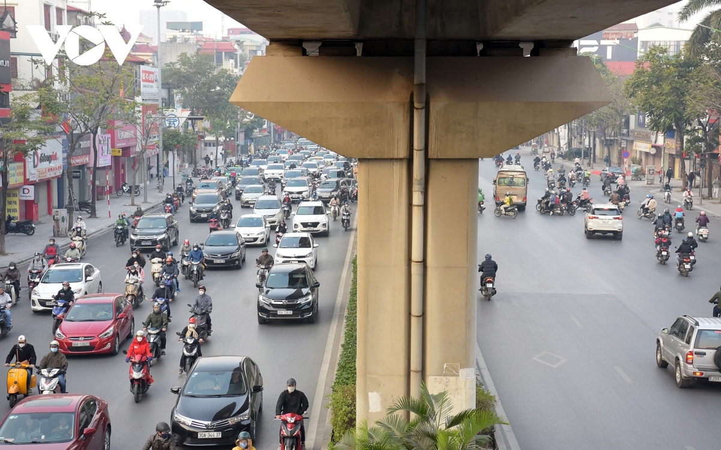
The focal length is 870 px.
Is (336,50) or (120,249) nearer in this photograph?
(336,50)

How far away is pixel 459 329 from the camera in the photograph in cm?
1105

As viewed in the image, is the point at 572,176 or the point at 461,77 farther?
the point at 572,176

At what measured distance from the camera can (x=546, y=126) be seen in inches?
421

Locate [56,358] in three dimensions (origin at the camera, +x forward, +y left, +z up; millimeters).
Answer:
(15055, 5291, -2324)

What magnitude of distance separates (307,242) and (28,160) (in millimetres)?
19726

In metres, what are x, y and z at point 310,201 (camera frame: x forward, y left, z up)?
(39.12, 2.24, 1.05)

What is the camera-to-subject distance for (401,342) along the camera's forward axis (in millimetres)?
11062

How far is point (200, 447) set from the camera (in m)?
13.1

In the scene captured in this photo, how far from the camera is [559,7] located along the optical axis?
8.02 meters

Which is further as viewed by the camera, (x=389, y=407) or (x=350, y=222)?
(x=350, y=222)

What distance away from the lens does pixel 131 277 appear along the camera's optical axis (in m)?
24.0

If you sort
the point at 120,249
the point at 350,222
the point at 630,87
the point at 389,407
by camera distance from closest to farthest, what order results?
the point at 389,407 < the point at 120,249 < the point at 350,222 < the point at 630,87

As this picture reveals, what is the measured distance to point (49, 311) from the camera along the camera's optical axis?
2311 cm

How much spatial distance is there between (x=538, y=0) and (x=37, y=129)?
107 feet

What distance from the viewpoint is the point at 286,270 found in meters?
22.9

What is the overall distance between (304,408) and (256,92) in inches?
191

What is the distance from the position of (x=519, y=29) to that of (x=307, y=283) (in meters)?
13.6

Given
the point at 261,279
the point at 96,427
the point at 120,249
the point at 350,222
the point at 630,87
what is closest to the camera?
the point at 96,427

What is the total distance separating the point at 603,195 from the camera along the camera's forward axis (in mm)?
59625

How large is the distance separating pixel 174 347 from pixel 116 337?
4.77 ft

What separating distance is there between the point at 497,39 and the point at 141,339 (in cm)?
870

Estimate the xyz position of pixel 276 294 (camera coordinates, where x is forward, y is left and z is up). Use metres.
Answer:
(21.67, 2.10, -1.75)
